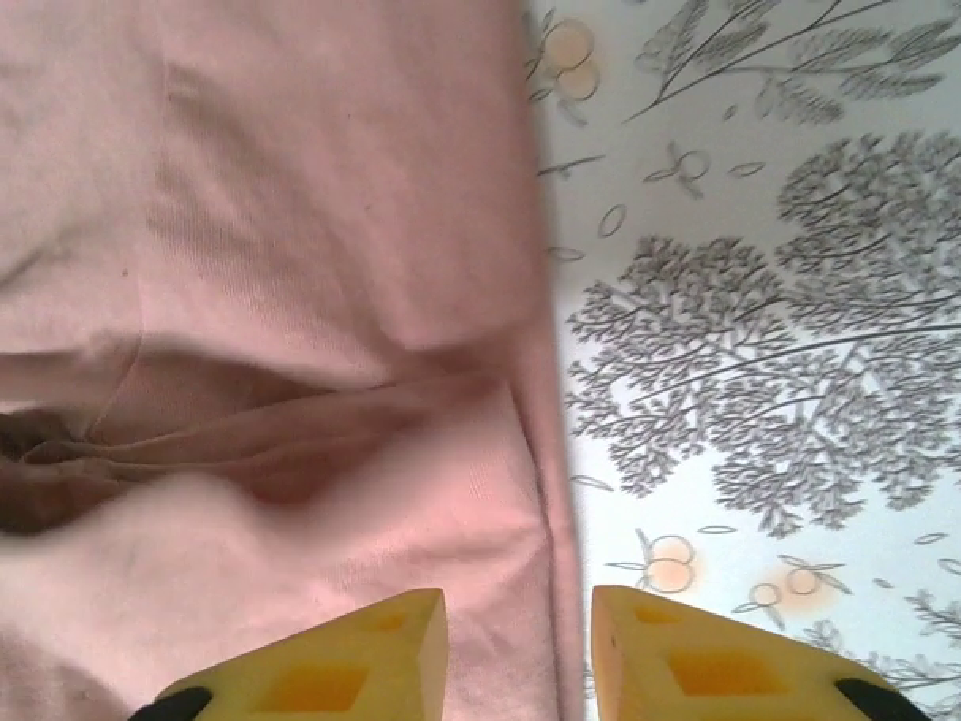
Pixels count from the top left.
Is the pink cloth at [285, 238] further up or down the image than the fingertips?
up
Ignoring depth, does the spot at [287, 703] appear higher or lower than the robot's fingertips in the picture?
lower
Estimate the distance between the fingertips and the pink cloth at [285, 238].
97 mm
